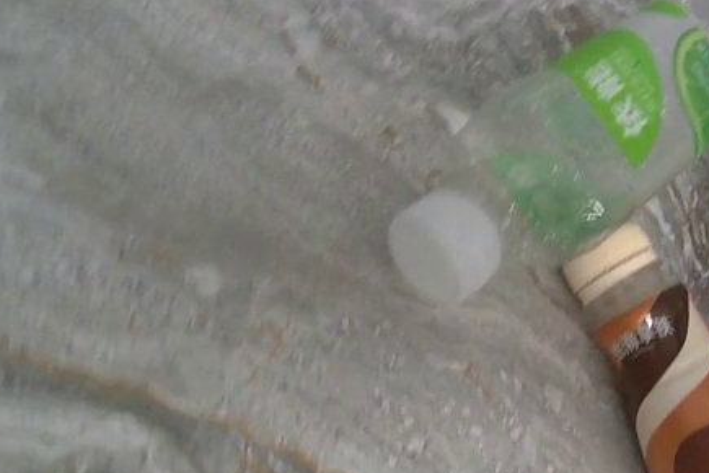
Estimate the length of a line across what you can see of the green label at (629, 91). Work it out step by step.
Real size ≈ 3.7 cm
Edges: (590, 40), (659, 130)
Size in pixels = √((659 − 590)² + (130 − 40)²) = 113 px
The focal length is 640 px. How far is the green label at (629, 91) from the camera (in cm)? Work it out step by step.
Distance from the camera = focal length × real size ÷ size in pixels = 640 × 3.7 ÷ 113 = 21.0 cm
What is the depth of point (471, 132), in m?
0.194
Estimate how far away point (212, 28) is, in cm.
21.1
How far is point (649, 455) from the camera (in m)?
0.222
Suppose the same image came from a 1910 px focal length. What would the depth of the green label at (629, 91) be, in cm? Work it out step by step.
Distance from the camera = focal length × real size ÷ size in pixels = 1910 × 3.7 ÷ 113 = 62.5 cm
